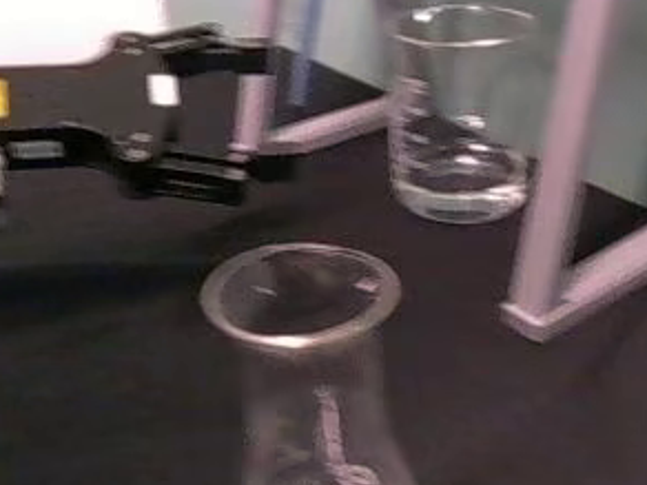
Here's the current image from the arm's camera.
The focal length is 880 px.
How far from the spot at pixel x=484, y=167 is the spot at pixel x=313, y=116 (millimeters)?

233 millimeters.

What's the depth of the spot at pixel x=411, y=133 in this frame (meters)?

0.531 meters.

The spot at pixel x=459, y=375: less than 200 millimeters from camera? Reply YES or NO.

NO.

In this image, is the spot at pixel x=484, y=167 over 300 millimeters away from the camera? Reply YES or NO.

YES.

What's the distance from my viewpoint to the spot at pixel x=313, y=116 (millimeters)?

729 millimeters.

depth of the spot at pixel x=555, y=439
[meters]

0.368 meters.

